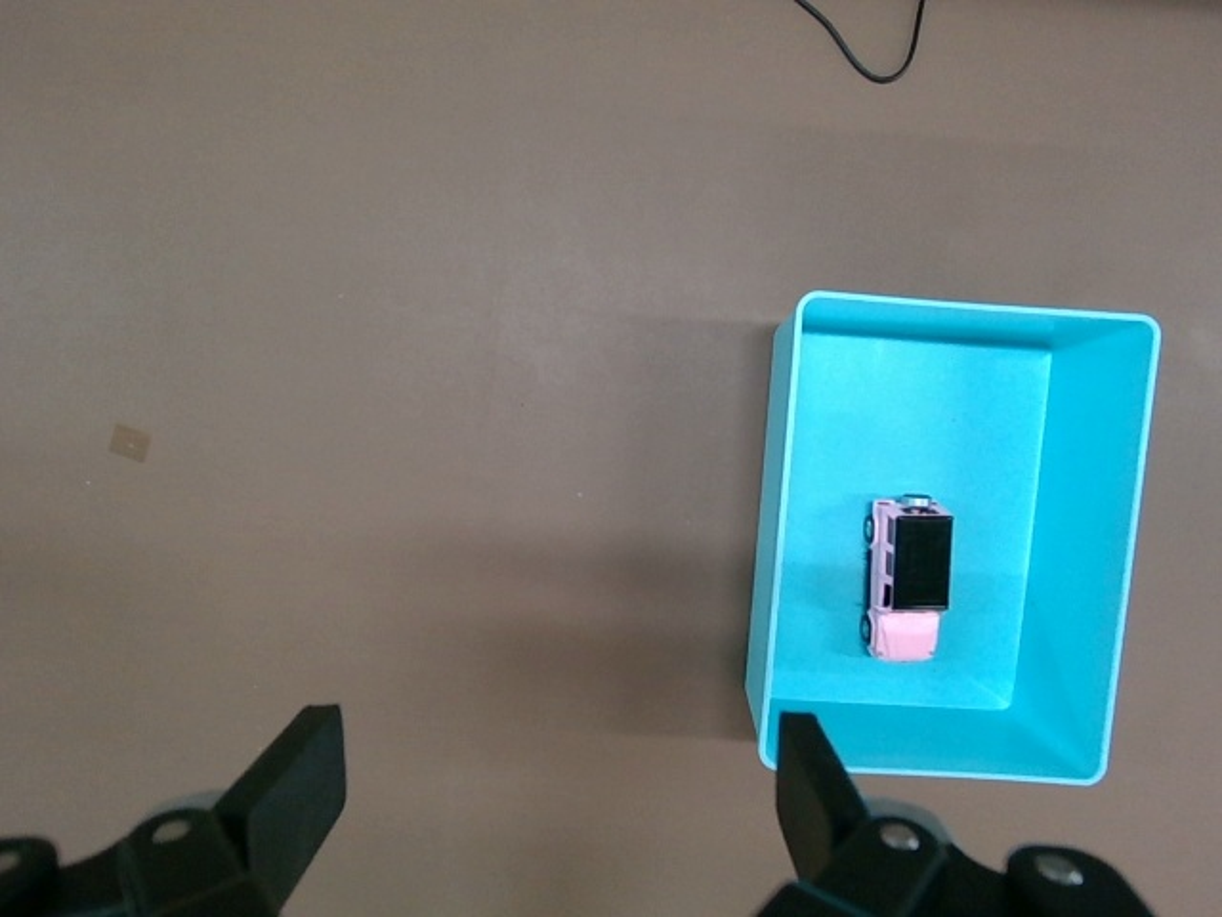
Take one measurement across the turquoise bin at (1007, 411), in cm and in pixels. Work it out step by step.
Actual size ≈ 32.4 cm
Opposite edges: (930, 774), (969, 304)
Size in the image = √((969 - 930)² + (774 - 304)²) = 472 px
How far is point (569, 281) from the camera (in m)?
0.569
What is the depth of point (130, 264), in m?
0.561
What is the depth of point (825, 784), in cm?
11.9
